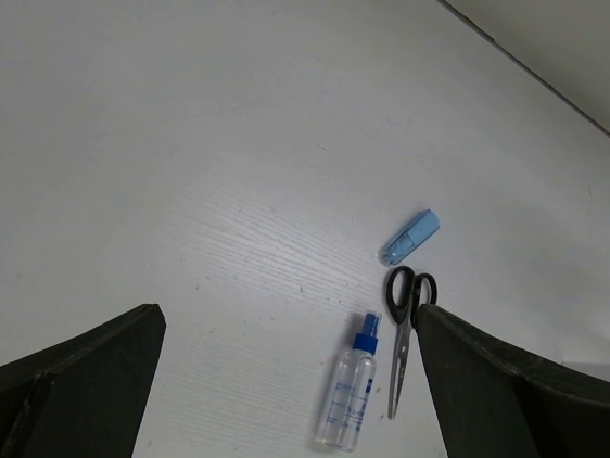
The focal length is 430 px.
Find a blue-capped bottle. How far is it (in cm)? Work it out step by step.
Location: (354, 371)
Edge pixels: (333, 447), (370, 312)
Size in pixels = √((370 − 333)² + (447 − 312)²) = 140 px
Actual size ≈ 12.8 cm
Depth = focal length × actual size / size in pixels = 430 × 12.8 / 140 = 39.3 cm
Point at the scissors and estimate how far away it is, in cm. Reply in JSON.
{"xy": [403, 312], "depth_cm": 44.4}
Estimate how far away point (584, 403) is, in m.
0.062
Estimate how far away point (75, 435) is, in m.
0.094
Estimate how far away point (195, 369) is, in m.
0.350
